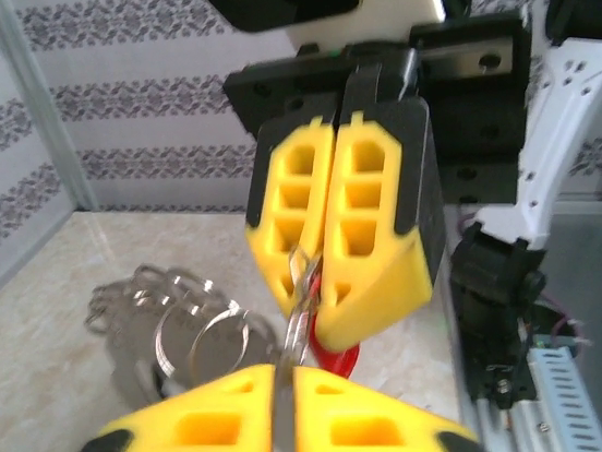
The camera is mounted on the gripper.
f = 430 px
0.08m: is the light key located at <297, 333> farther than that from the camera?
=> yes
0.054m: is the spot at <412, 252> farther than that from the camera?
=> yes
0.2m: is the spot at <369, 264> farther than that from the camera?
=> no
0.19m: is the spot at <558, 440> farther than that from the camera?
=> yes
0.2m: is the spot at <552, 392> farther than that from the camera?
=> yes
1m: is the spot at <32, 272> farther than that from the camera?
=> no
